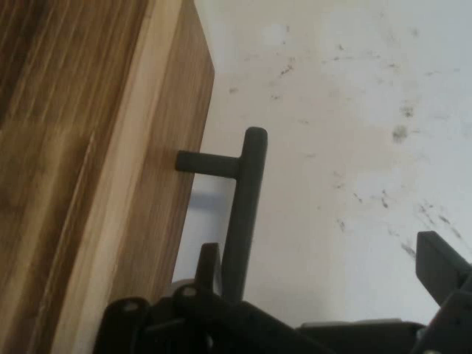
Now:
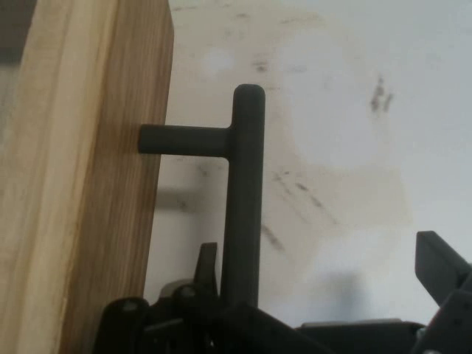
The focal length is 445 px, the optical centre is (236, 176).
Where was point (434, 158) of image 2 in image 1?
out of view
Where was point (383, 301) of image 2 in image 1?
out of view
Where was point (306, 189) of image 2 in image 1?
[447, 221]
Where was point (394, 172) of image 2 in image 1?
out of view
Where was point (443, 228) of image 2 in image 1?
out of view
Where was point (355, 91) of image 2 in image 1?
out of view
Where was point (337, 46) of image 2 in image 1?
out of view
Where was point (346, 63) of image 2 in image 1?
out of view
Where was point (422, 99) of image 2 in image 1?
out of view
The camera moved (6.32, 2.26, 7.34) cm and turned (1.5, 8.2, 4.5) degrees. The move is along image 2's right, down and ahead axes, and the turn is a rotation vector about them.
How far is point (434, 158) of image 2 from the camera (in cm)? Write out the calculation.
Same point in image 1: out of view, so can't triangulate
Depth ≈ 27.0 cm
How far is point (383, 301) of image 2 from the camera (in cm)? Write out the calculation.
Same point in image 1: out of view, so can't triangulate
Depth ≈ 24.2 cm
